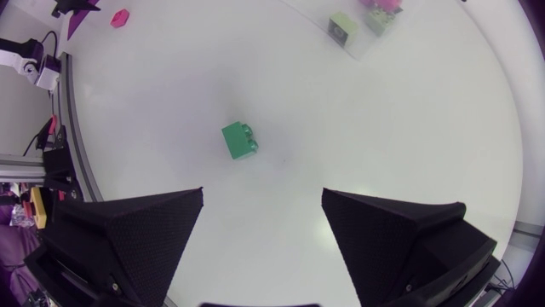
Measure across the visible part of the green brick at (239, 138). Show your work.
Actual span ≈ 3.3 cm
Edges: (233, 122), (246, 155)
Span in the image = sqrt((246 - 233)^2 + (155 - 122)^2) = 35 px
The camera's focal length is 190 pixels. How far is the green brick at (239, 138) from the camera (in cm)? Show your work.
Depth = focal length * actual span / span in the image = 190 * 3.3 / 35 = 17.9 cm
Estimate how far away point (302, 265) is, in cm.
18.7
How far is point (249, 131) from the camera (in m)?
0.188
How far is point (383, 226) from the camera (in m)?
0.051
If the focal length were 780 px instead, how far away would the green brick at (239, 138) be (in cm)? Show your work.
Depth = focal length * actual span / span in the image = 780 * 3.3 / 35 = 73.5 cm
